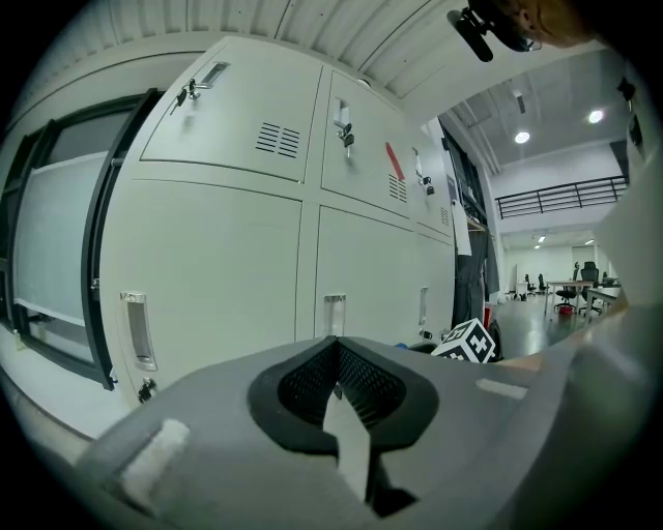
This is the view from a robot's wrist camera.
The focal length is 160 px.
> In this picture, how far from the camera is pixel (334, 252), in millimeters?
255 mm
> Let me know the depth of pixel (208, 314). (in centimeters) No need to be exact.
16 cm
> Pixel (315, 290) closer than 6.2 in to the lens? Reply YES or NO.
NO
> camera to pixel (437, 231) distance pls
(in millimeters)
454 mm
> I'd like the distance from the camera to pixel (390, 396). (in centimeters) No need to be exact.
6 cm
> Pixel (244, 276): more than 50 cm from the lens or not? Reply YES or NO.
NO
